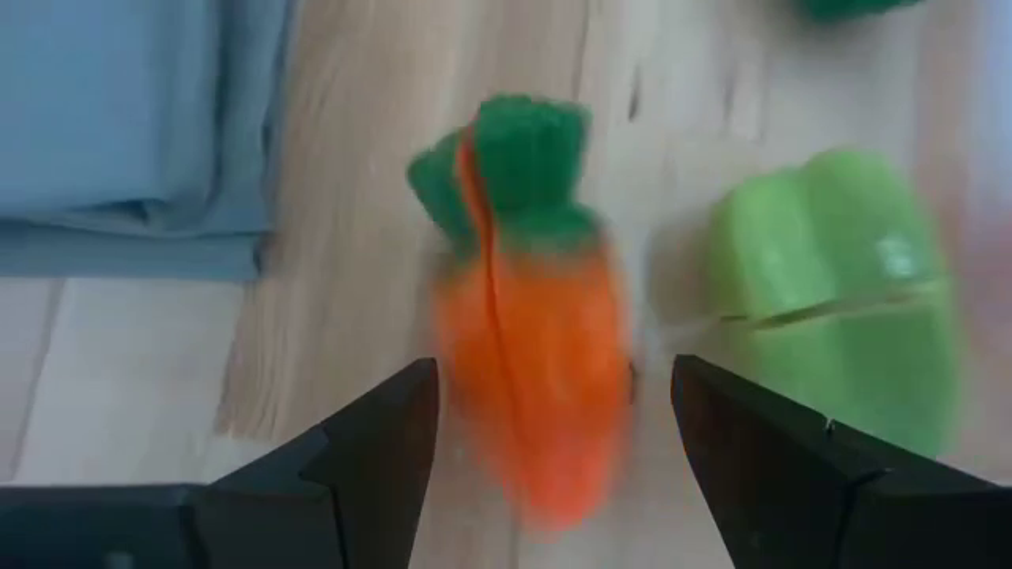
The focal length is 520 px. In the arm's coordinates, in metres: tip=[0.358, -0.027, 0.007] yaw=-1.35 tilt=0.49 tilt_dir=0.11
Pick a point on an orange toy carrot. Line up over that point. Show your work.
Orange toy carrot: pixel (528, 315)
Where the gripper would land: (558, 373)
Offset right in the picture ≈ -0.008 m
Offset up in the picture ≈ 0.012 m
Picture right, in the arm's axes = (cos(yaw), sin(yaw)) = (cos(-1.35), sin(-1.35)) = (0.219, -0.976)
Picture up, in the arm's axes = (-sin(yaw), cos(yaw)) = (0.976, 0.219)
Move = offset right × picture right + offset up × picture up = -0.008 × (0.219, -0.976) + 0.012 × (0.976, 0.219) = (0.010, 0.010) m
Goal = tip + move = (0.358, -0.027) + (0.010, 0.010) = (0.368, -0.017) m
Distance to move = √(0.010² + 0.010²) = 0.014 m
Lined up to begin with (within 0.02 m)? 0.014 < 0.02, so yes
